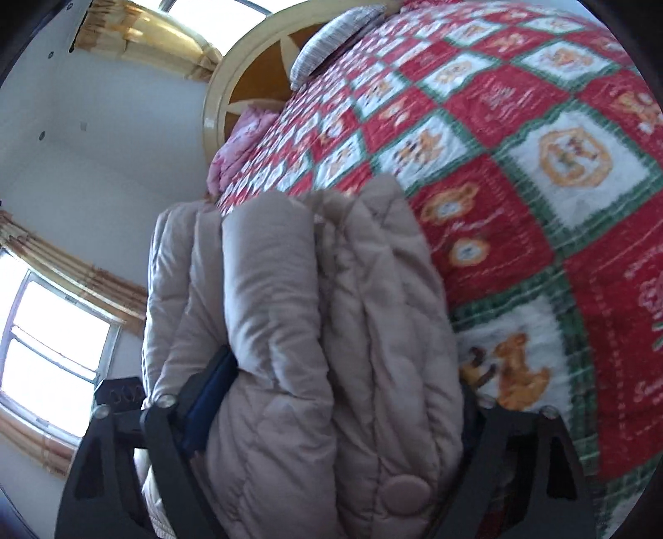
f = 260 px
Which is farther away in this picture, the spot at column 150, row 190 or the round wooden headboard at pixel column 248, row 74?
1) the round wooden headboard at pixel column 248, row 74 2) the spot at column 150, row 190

2

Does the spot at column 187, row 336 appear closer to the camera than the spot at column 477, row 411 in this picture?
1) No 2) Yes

1

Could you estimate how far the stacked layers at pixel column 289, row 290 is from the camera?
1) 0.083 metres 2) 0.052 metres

1

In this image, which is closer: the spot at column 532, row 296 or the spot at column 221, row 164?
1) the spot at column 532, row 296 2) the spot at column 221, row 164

1

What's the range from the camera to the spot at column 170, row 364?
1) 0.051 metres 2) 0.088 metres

2

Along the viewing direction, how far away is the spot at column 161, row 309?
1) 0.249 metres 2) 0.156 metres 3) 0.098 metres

3

